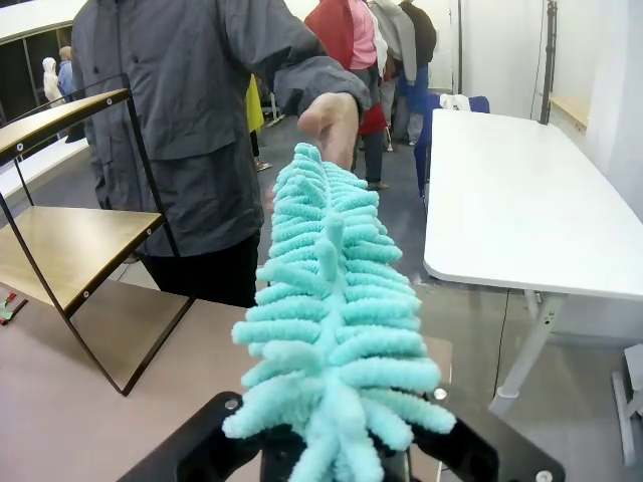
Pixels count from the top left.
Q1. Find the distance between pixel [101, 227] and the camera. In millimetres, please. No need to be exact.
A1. 453 millimeters.

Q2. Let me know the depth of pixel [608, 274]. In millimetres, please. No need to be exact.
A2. 529 millimeters.

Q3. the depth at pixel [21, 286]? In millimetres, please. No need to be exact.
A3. 353 millimeters.

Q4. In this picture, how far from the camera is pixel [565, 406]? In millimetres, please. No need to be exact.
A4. 1053 millimeters.

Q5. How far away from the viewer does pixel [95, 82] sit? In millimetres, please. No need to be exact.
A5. 534 millimeters.

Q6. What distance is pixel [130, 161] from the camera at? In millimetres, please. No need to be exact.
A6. 638 millimeters.

